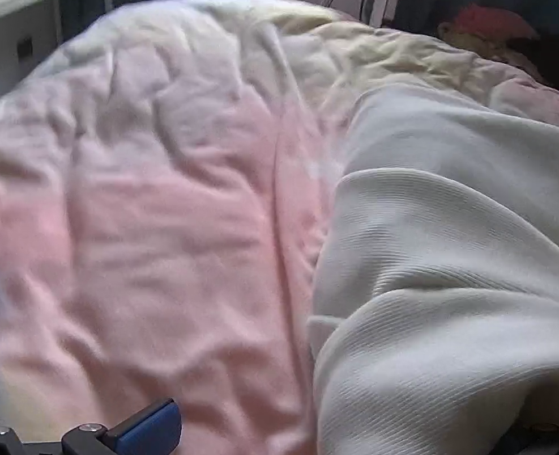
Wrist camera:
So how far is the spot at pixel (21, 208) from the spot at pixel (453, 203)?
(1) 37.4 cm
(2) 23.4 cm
(2) 23.4 cm
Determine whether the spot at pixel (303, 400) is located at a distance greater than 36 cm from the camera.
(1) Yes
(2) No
(2) No
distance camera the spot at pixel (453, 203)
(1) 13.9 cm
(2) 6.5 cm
(1) 13.9 cm
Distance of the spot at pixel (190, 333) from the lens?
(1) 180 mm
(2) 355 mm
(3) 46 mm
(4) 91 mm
(1) 180 mm
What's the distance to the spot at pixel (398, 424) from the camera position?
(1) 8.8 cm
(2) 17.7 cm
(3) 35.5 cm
(1) 8.8 cm
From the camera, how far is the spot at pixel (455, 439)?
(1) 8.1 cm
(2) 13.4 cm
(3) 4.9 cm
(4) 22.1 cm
(1) 8.1 cm
